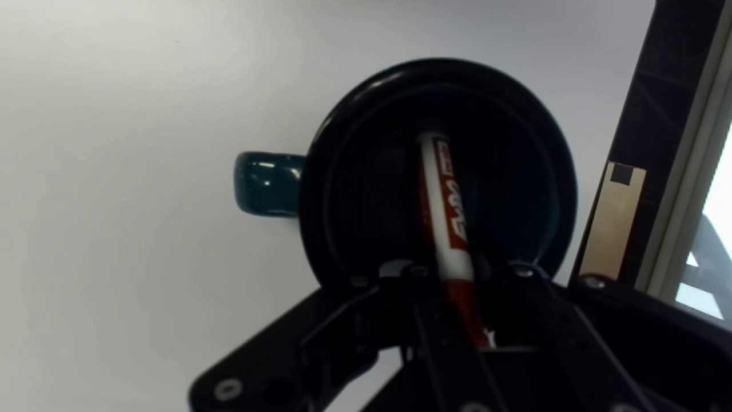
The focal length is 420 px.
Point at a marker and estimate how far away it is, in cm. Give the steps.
Pixel: (437, 195)
Edges: (433, 245), (466, 238)
Span in the image = √((466 − 433)² + (245 − 238)²) = 34 px
Physical span ≈ 1.2 cm
Depth = focal length × physical span ÷ span in the image = 420 × 1.2 ÷ 34 = 14.8 cm
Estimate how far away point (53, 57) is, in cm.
21.9
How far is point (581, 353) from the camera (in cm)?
8.5
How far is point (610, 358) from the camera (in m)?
0.08
